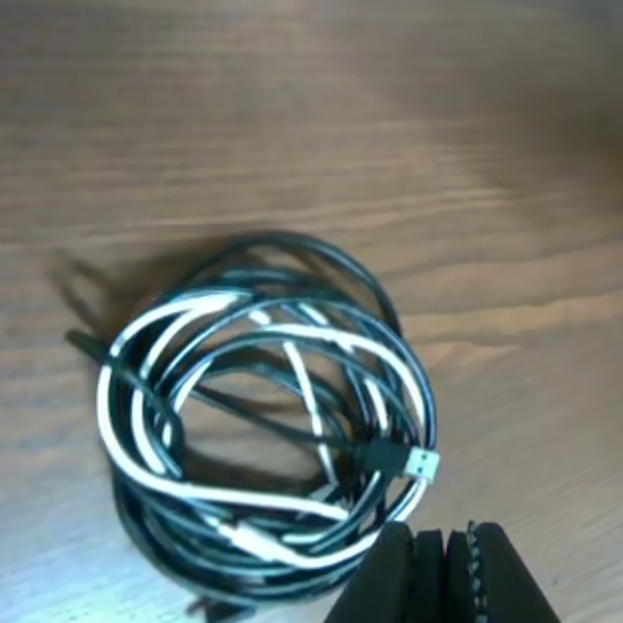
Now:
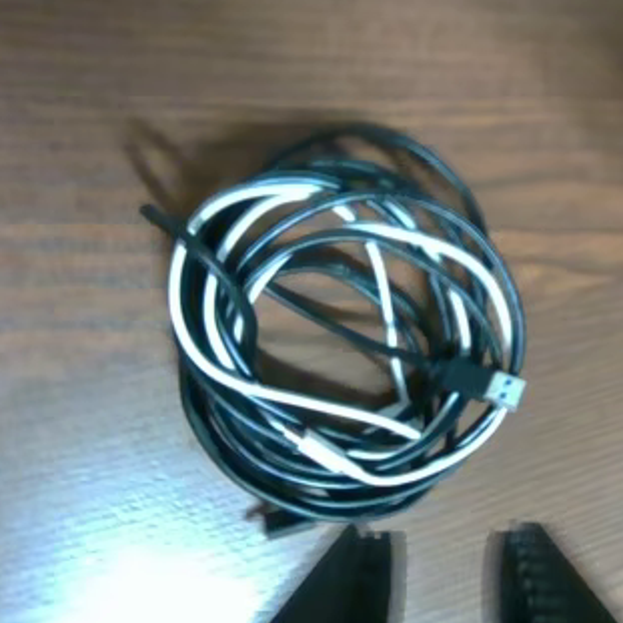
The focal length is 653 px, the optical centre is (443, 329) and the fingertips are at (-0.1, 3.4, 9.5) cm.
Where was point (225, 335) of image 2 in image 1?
[155, 443]
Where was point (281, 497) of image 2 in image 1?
[220, 590]
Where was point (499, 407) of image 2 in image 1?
[419, 480]
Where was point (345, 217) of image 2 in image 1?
[261, 321]
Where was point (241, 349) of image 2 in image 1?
[171, 454]
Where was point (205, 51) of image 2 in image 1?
[121, 181]
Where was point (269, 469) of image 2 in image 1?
[206, 564]
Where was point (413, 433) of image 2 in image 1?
[342, 514]
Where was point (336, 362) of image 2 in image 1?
[265, 453]
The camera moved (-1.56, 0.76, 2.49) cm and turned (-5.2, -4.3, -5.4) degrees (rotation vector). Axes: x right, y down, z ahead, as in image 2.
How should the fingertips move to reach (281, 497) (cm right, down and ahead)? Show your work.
Same point in image 1: (220, 590)
Lens distortion: small, but the shift is too small to rely on once the turn is undone
Estimated depth ≈ 23.5 cm
Right of the camera = (x − centre x) × depth ÷ focal length = (281 − 443) × 23.5 ÷ 653 = -5.8 cm
Down from the camera = (y − centre y) × depth ÷ focal length = (497 − 329) × 23.5 ÷ 653 = 6.0 cm
Offset = (right, down, depth) − fingertips = (-5.8, 6.0, 23.5) − (-0.1, 3.4, 9.5) = (-5.7, 2.6, 14.0) cm
Between the fingers? no
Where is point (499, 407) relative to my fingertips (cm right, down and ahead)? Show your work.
Same point in image 1: (419, 480)
Lens distortion: small
Without the rotation = (419, 480) rotated by (5.2, 4.3, 5.4) degrees = (457, 418)
Shift in x = 457 − 499 = -42 px
Pixels from centre = 457 − 443 = 14 px
Depth = (focal length × move right − pixels from centre × move ahead) ÷ shift = (653 × (-1.56) − 14 × 2.49) ÷ (-42) = (-1018.68 − 34.86) ÷ (-42) = -1053.54 ÷ (-42) = 25.1 cm
Right of the camera = (x − centre x) × depth ÷ focal length = (499 − 443) × 25.1 ÷ 653 = 2.2 cm
Down from the camera = (y − centre y) × depth ÷ focal length = (407 − 329) × 25.1 ÷ 653 = 3.0 cm
Offset = (right, down, depth) − fingertips = (2.2, 3.0, 25.1) − (-0.1, 3.4, 9.5) = (2.3, -0.4, 15.6) cm
Between the fingers? no
